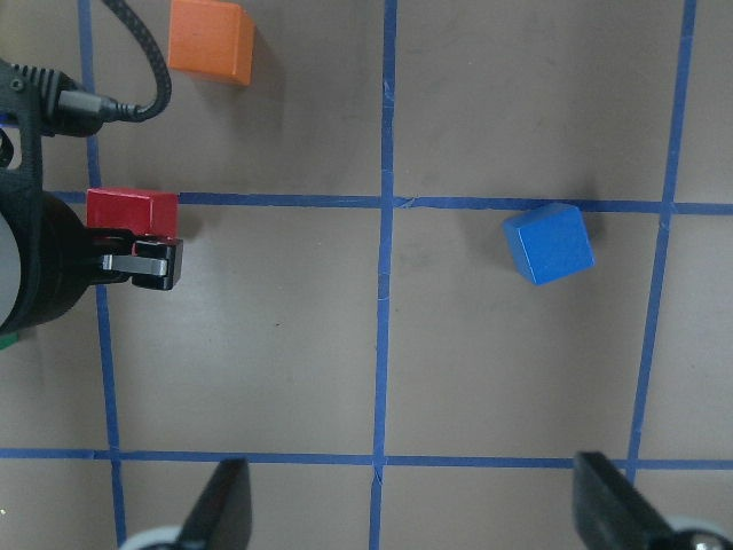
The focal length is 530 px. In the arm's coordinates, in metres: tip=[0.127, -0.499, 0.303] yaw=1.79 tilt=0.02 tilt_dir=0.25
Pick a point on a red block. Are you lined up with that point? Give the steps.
Red block: at (146, 212)
Where the gripper would land: (383, 293)
Gap right in the picture ≈ -0.179 m
Gap up in the picture ≈ 0.076 m
Picture right, in the arm's axes = (cos(yaw), sin(yaw)) = (cos(1.79), sin(1.79)) = (-0.217, 0.976)
Picture up, in the arm's axes = (-sin(yaw), cos(yaw)) = (-0.976, -0.217)
Move = gap right · picture right + gap up · picture up = -0.179 · (-0.217, 0.976) + 0.076 · (-0.976, -0.217) = (-0.035, -0.191) m
Goal = tip + move = (0.127, -0.499) + (-0.035, -0.191) = (0.092, -0.690) m
Distance to move = √((-0.035)² + (-0.191)²) = 0.194 m
Lined up (within 0.02 m)? 0.194 ≥ 0.02, so no
